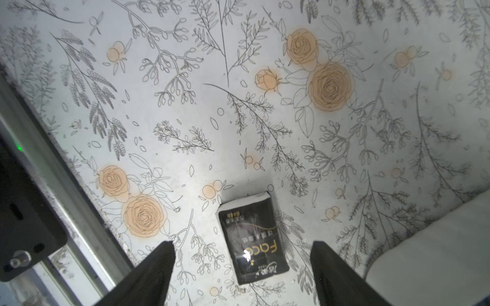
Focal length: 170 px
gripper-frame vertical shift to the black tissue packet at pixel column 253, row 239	3.1 centimeters down
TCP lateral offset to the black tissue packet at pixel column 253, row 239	0.8 centimeters to the right
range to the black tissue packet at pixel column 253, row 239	13.8 centimeters
